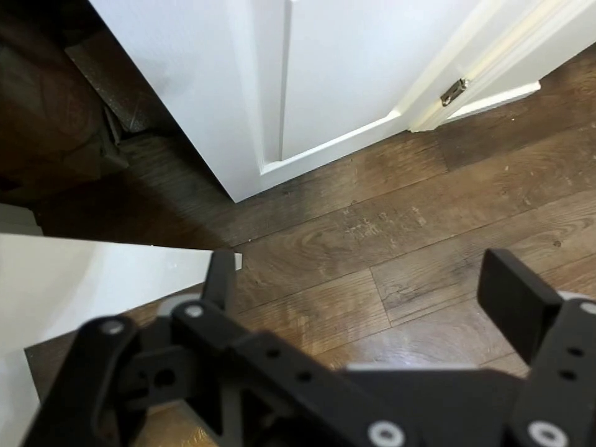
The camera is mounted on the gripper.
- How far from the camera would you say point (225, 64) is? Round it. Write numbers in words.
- fourteen inches
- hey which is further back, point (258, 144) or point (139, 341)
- point (258, 144)
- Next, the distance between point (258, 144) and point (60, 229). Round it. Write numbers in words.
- twenty-seven inches
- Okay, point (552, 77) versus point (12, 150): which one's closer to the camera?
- point (12, 150)
